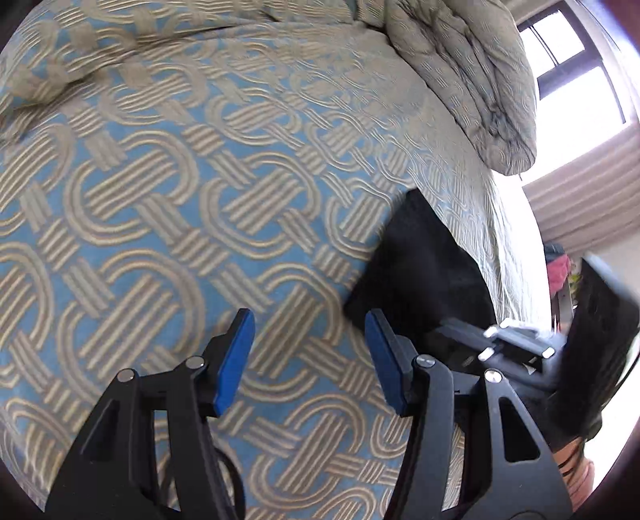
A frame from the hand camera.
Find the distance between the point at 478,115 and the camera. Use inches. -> 19.2 in
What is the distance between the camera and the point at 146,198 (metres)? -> 0.110 m
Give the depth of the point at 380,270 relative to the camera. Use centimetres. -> 17.6 cm
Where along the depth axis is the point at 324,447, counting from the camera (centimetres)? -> 11.7 cm
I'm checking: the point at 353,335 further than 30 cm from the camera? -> nope
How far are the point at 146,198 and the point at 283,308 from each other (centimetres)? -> 9.9 cm
